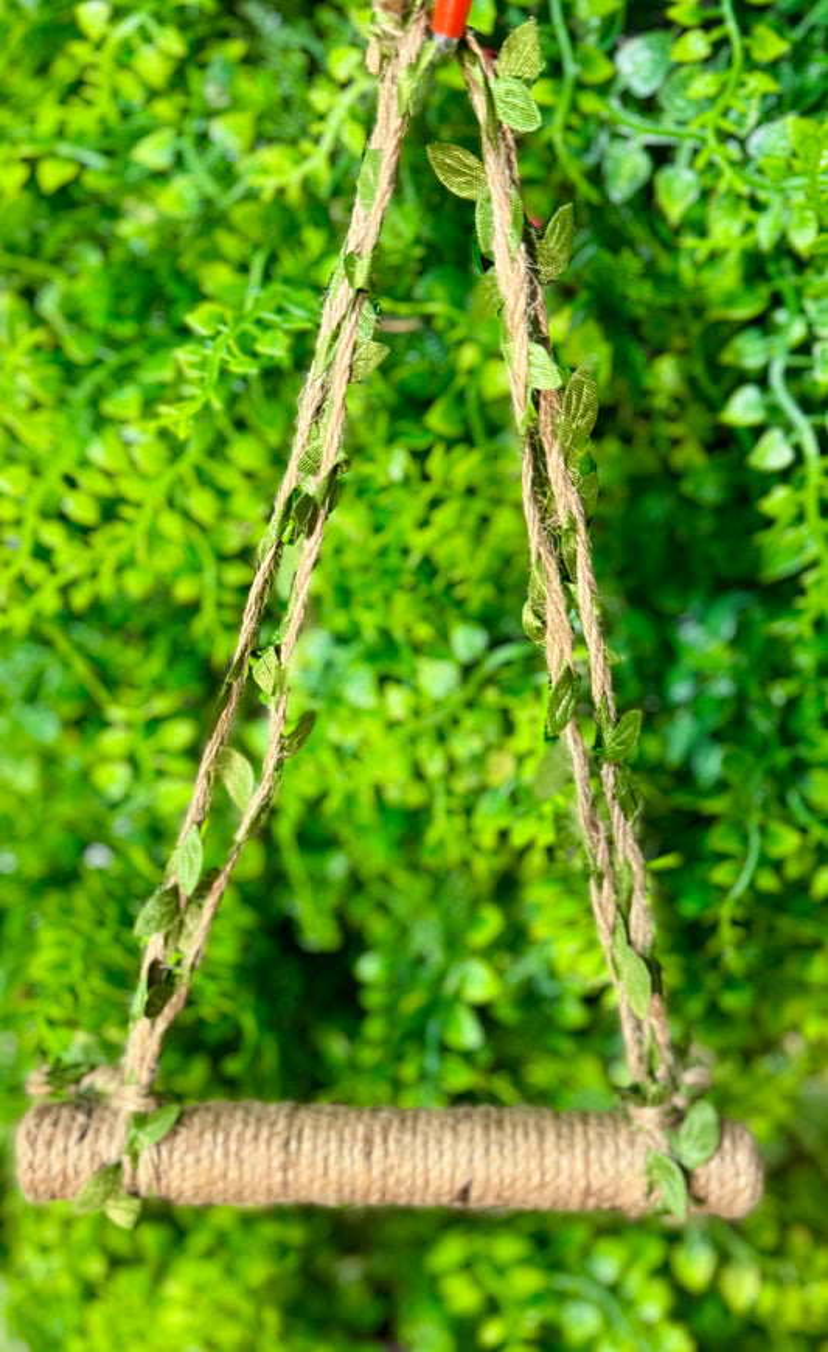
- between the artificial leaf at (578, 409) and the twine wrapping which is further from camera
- The twine wrapping.
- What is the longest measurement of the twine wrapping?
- 220 millimeters.
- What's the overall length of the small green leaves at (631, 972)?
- 29 millimeters.
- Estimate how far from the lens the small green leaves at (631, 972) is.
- 375 millimeters.
